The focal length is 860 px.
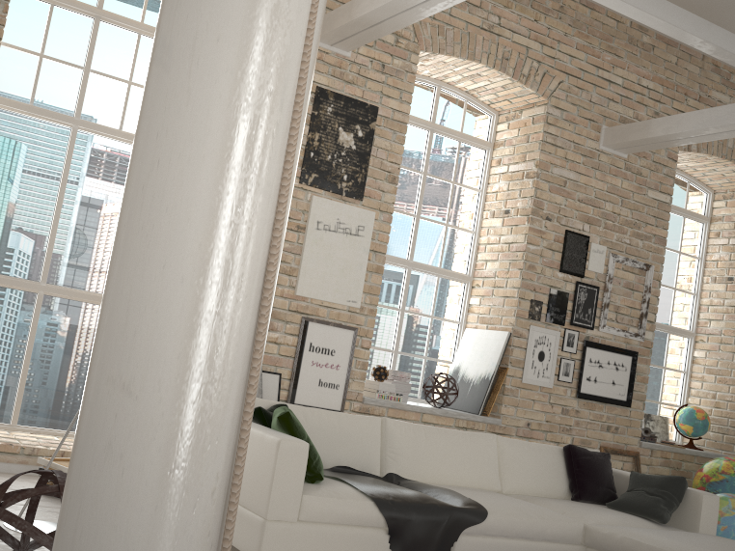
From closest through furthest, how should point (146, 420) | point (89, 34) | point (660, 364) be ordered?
point (146, 420) → point (89, 34) → point (660, 364)

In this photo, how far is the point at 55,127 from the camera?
623 centimetres

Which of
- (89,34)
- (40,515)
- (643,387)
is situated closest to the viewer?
(40,515)

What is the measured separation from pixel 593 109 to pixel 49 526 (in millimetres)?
6144

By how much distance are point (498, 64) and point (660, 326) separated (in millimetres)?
3759

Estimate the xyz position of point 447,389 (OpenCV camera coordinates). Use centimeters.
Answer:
(66, 95, 734)

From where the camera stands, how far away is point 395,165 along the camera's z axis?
7.06 m

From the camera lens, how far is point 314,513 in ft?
13.9

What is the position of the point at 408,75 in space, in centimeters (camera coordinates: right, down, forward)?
(33, -164, 713)

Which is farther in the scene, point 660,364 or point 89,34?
point 660,364

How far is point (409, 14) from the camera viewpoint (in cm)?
592

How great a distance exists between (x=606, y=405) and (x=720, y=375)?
6.73 ft

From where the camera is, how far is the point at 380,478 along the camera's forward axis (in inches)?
210

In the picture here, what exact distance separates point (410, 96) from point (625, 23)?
266 cm

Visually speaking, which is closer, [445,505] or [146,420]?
[146,420]

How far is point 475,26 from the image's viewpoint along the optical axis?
24.7 feet

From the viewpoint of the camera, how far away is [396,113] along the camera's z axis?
7.06m

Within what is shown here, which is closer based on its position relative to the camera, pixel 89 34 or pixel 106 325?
pixel 106 325

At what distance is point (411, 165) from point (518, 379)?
2.15 meters

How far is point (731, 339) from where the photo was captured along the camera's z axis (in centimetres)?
965

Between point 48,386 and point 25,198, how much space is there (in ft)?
4.63

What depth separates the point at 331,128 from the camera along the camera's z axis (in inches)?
264

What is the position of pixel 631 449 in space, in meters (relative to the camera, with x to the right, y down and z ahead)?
(2.48, 1.65, 8.52)
